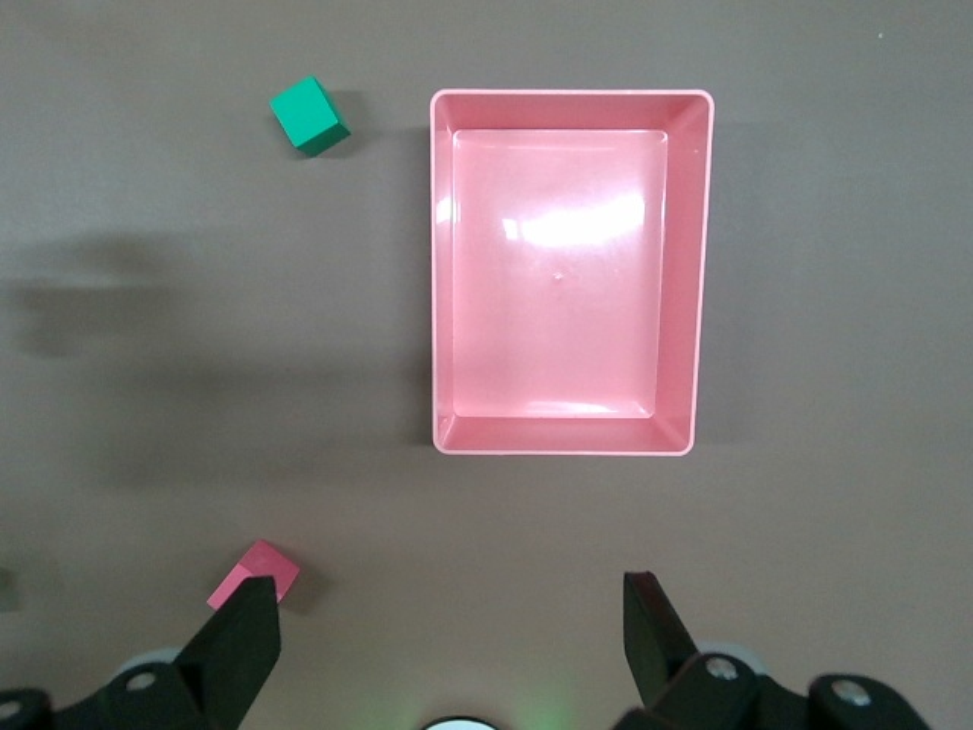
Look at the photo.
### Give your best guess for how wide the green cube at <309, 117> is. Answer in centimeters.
Around 5.2 cm.

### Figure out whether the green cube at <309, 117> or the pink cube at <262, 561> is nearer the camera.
The green cube.

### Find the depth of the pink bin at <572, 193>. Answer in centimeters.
Around 59.9 cm.

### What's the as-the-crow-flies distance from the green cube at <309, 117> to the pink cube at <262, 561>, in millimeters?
Around 470 mm.

